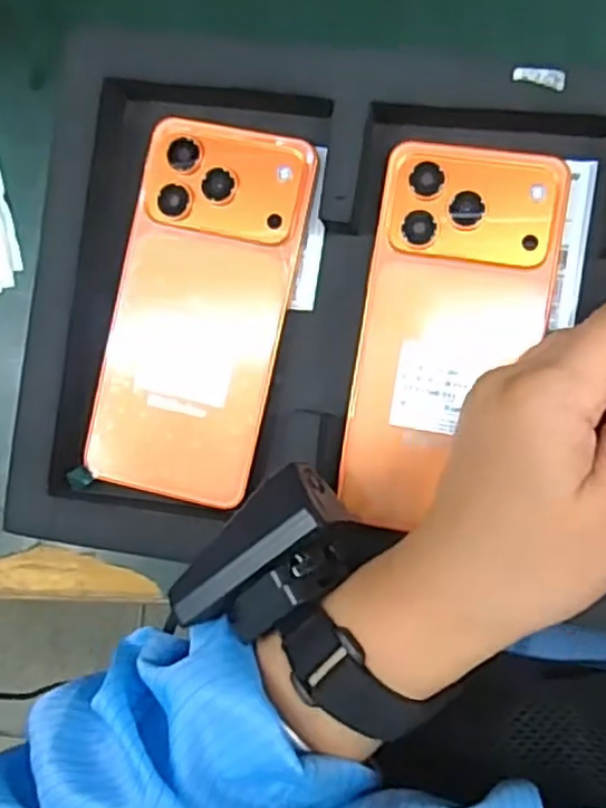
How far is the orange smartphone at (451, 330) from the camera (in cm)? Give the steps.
Edges: (476, 148), (415, 526)
Physical span across the line of sight ≈ 16.2 cm
Apparent span = √((476 - 415)² + (526 - 148)²) = 383 px
Focal length ≈ 750 px
Depth = focal length · physical span / apparent span = 750 · 16.2 / 383 = 31.7 cm
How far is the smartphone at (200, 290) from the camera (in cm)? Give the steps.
Edges: (240, 127), (161, 497)
Physical span across the line of sight ≈ 16.7 cm
Apparent span = √((240 - 161)² + (497 - 127)²) = 378 px
Depth = focal length · physical span / apparent span = 750 · 16.7 / 378 = 33.1 cm
